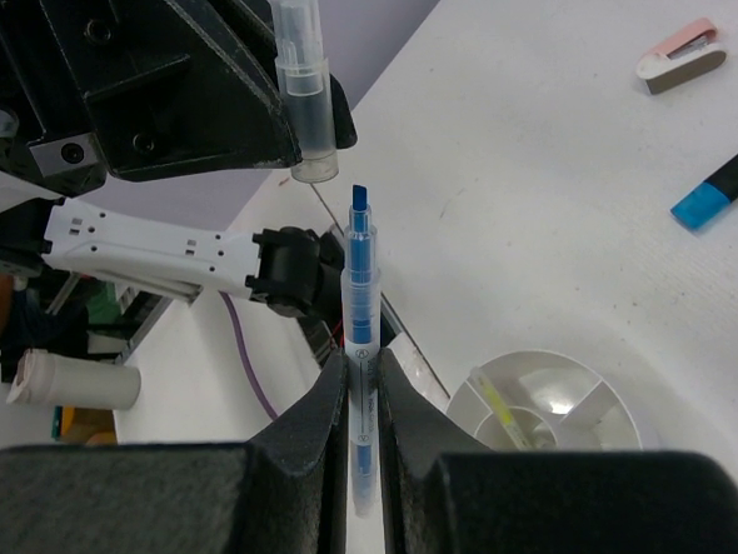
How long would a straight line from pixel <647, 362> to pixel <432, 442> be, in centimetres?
Estimated: 38.5 cm.
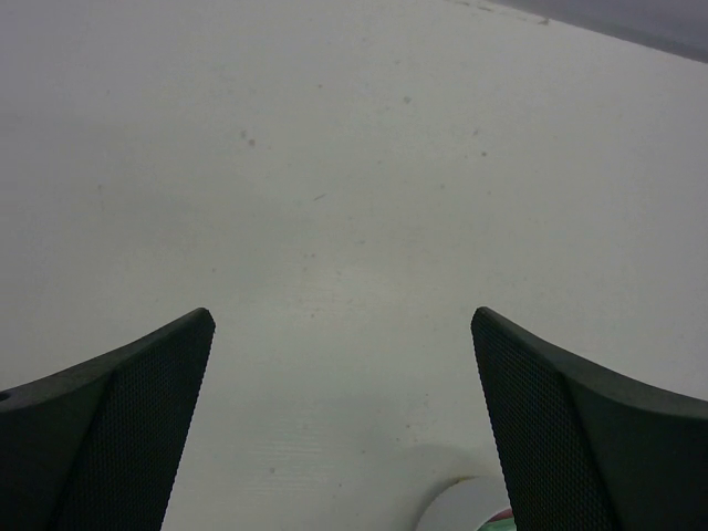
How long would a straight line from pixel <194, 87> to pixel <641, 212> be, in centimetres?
Estimated: 55.2 cm.
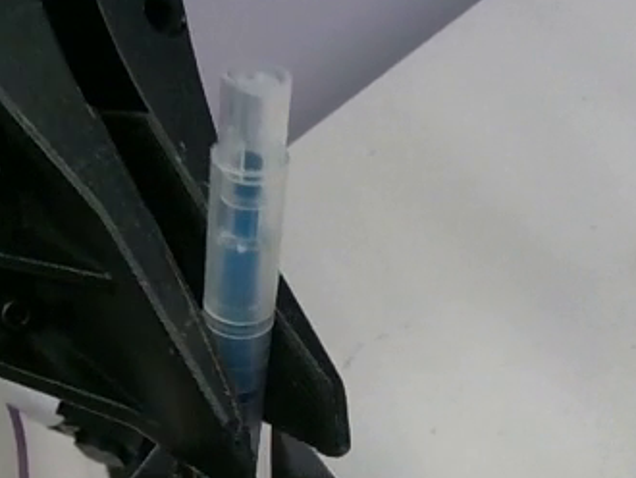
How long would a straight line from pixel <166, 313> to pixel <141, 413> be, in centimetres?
Estimated: 2.4 cm.
